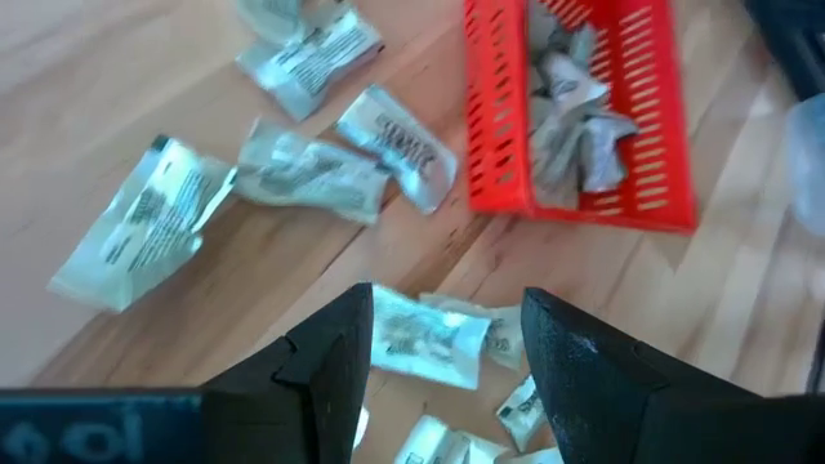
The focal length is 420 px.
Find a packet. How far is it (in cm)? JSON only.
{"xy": [142, 240], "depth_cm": 14.0}
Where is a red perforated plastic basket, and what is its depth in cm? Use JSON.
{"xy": [649, 204], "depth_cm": 22.1}
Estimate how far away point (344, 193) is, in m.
0.177
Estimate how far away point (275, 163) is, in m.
0.168
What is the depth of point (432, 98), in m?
0.211
